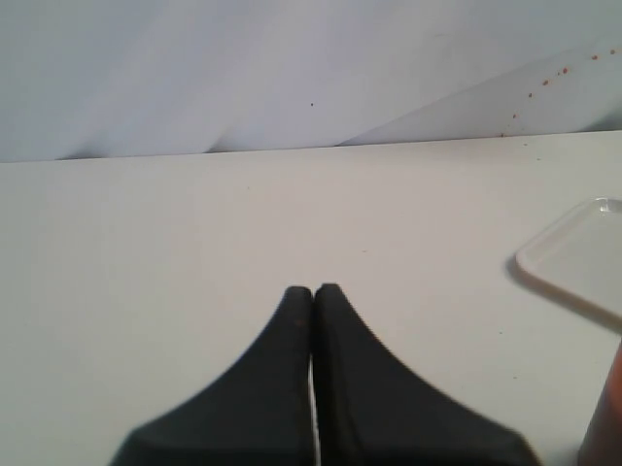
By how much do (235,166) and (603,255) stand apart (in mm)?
446

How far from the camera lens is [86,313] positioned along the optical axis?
1.371 ft

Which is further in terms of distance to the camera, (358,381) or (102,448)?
(102,448)

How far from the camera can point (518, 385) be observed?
33.0 cm

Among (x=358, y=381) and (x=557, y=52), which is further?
(x=557, y=52)

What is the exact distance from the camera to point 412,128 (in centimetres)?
70.1

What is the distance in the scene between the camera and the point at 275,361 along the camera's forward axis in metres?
0.08

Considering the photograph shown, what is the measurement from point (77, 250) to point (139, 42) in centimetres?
28.2

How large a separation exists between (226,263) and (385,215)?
18.4 cm

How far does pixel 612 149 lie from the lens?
2.123 ft

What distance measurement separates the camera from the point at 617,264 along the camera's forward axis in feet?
1.44

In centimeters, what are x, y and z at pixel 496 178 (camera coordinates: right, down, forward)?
(23.1, -4.1, 59.5)

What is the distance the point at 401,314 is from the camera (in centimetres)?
39.5

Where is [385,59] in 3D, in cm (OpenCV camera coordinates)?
(10.1, -20.3, 64.1)

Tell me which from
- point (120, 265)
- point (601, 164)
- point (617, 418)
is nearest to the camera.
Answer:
point (617, 418)

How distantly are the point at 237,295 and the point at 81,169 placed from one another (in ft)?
1.27

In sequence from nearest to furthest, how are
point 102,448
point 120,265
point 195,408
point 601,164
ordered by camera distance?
point 195,408, point 102,448, point 120,265, point 601,164

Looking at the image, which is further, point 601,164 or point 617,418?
point 601,164

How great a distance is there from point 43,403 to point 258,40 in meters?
0.47

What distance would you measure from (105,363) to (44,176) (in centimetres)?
40.3

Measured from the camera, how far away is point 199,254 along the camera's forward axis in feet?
1.59

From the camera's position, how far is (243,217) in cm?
54.5

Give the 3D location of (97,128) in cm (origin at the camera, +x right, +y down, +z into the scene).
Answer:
(-30.0, -11.7, 68.2)
